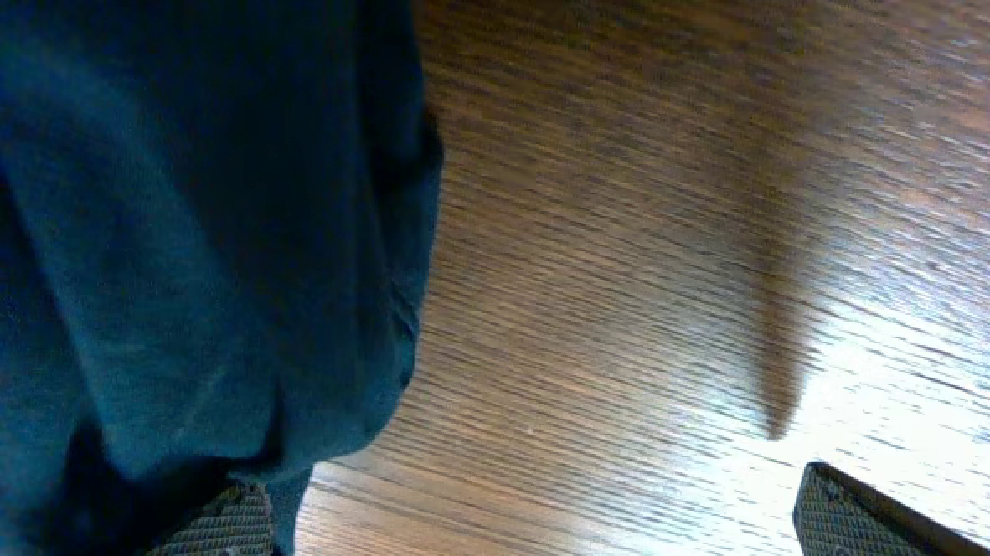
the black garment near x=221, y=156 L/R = left
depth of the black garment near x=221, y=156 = 2.7 inches
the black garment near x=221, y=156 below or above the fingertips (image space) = above
